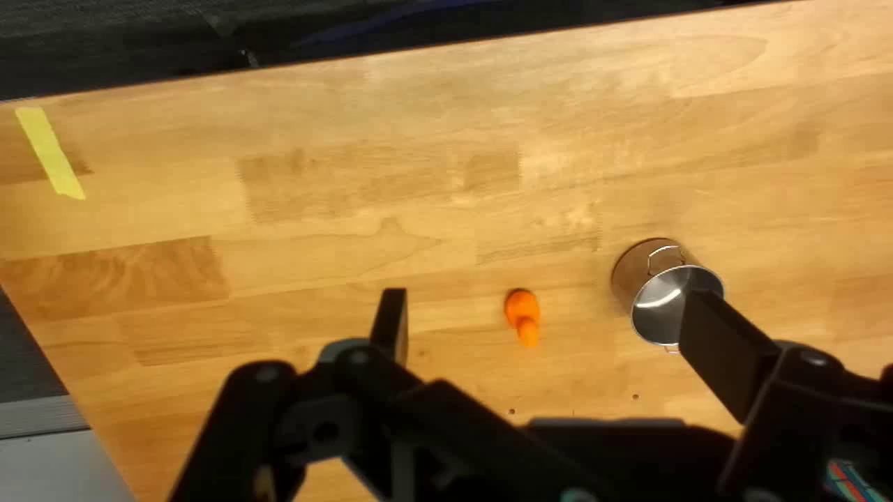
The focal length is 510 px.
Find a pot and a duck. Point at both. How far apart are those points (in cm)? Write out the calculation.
Pot: pixel (638, 272), depth: about 53.1 cm
Duck: pixel (522, 314), depth: about 55.5 cm
Gap across the image: about 12.5 cm
Depth gap = 55.5 - 53.1 = 2.4 cm
Total distance = sqrt(gap across the image^2 + depth gap^2) = sqrt(12.5^2 + 2.4^2) = 12.7 cm
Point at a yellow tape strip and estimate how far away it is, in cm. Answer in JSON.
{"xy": [51, 153], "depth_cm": 47.3}
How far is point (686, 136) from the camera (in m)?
0.493
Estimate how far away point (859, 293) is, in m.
0.593
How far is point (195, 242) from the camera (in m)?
0.523
